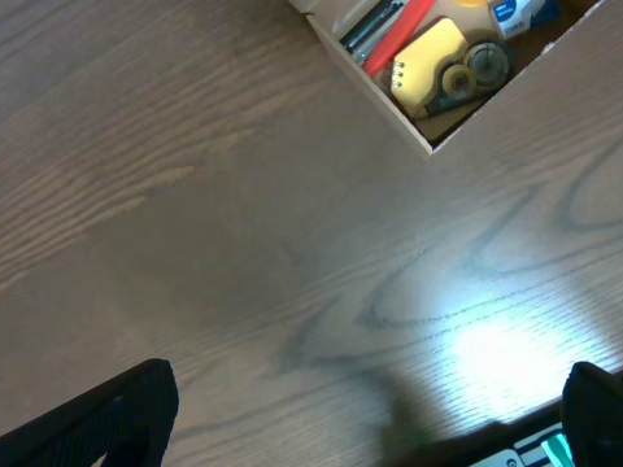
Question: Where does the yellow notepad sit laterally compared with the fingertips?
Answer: 0.064 metres to the right

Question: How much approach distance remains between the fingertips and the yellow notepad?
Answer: Roughly 0.337 metres

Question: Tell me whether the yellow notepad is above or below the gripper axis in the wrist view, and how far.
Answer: 0.057 metres up

